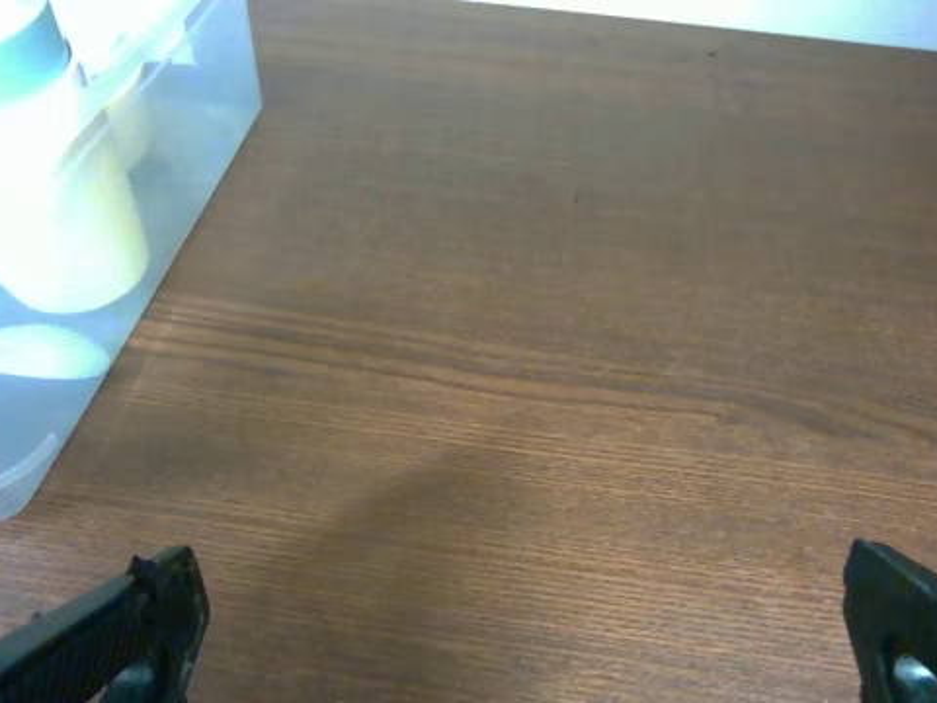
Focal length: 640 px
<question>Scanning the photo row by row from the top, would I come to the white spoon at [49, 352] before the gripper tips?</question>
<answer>Yep</answer>
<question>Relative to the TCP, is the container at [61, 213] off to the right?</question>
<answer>Nope</answer>
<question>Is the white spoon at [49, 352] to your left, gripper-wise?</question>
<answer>Yep</answer>
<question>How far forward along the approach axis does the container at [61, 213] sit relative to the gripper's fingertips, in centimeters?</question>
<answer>Approx. 14.9cm</answer>
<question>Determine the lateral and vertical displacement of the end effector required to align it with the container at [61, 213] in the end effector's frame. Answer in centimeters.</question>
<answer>16.0cm left / 2.2cm up</answer>
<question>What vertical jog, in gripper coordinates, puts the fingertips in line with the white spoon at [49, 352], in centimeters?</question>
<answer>2.5cm down</answer>
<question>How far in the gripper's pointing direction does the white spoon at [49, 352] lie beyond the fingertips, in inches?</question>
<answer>Approx. 5.3in</answer>
